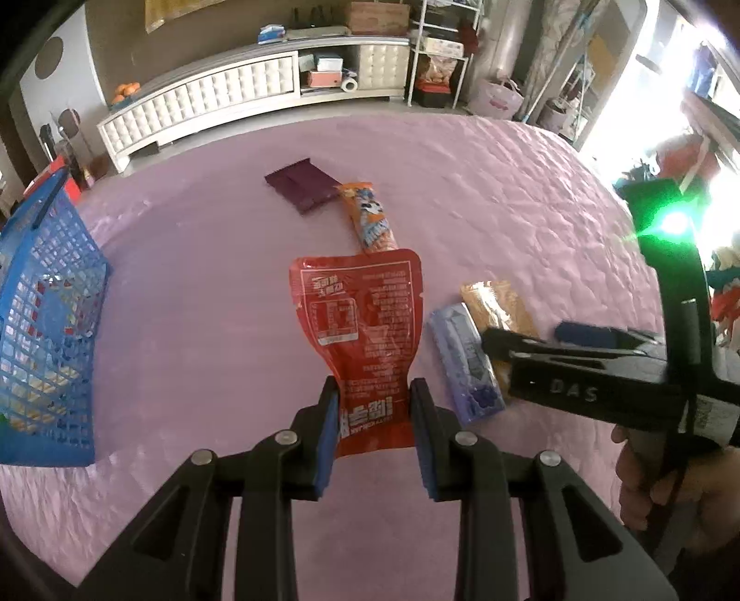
Query: which one is more distant the point at (285, 204) or the point at (468, 105)
Result: the point at (468, 105)
Query: Work out how far the point at (286, 105) is from the camera's viewpoint. (in mm)
Result: 1135mm
Query: Compute the depth of the point at (453, 299) in camera coordinates. (in mm)
Result: 209mm
Query: Please tell me the depth of the point at (510, 231) as seen from the camera. (in mm)
Result: 248mm
Query: Along the viewing direction, how far away is the point at (566, 424)? (in mm)
Result: 167mm
Query: please estimate depth for the point at (238, 461)
(in mm)
Result: 70mm
Query: What is the distance between the point at (468, 105) and the point at (510, 231), measured point to point? (in mm)
Result: 1581mm
Query: dist the point at (566, 424) to the point at (238, 461)? (in mm)
Result: 216mm
